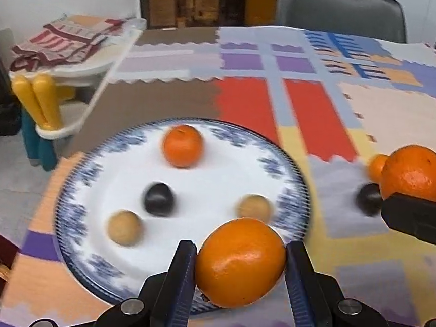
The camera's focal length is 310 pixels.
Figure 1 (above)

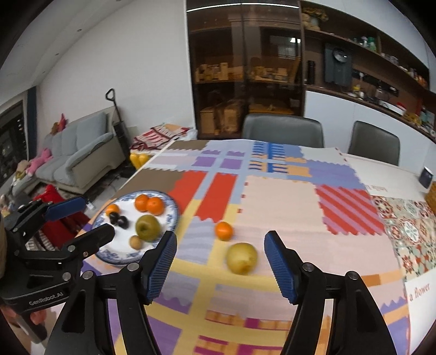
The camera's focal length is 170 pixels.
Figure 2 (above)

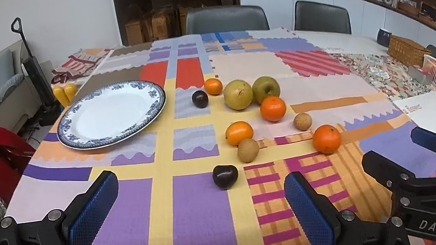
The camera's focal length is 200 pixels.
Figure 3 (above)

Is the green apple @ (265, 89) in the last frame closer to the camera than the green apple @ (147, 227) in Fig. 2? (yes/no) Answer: no
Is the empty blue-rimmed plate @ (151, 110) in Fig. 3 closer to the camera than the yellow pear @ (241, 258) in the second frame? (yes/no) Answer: no
